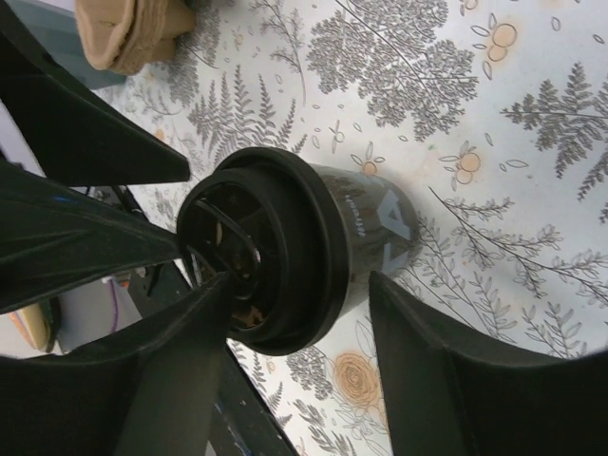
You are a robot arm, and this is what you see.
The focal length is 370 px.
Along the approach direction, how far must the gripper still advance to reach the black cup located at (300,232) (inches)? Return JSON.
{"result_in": 0.2}

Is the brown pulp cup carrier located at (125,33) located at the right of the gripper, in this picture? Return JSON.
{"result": false}

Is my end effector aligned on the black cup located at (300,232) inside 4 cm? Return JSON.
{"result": true}

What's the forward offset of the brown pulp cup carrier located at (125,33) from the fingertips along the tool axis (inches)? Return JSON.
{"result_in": 8.9}

